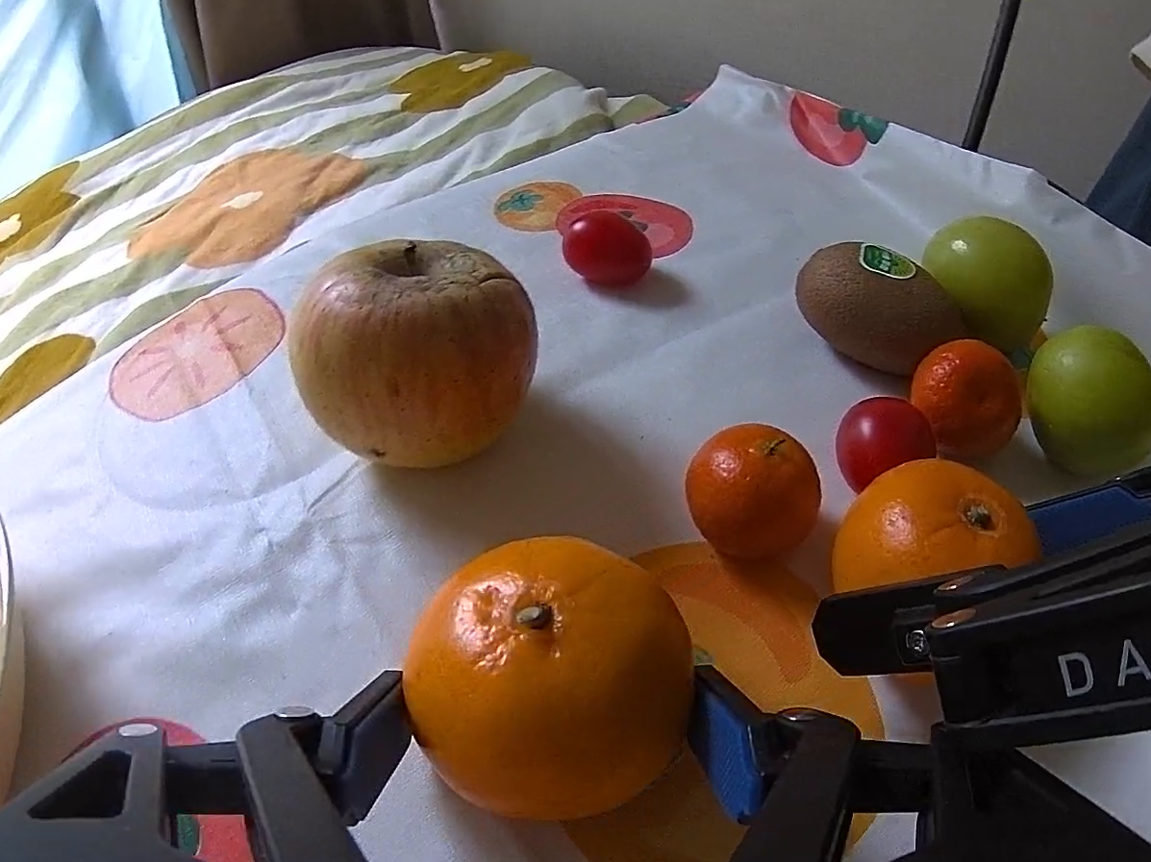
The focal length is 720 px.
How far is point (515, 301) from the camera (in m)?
0.192
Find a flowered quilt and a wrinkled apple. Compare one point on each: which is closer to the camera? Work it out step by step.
Flowered quilt: pixel (81, 172), depth ≈ 82.2 cm
Wrinkled apple: pixel (413, 350), depth ≈ 17.6 cm
Compare the depths: 17.6 < 82.2
Closer to the camera: wrinkled apple
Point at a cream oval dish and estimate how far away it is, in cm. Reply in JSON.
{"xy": [0, 567], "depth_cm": 16.1}
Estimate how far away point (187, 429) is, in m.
0.238
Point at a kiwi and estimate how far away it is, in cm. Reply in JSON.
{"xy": [874, 308], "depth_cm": 21.6}
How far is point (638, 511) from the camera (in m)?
0.206
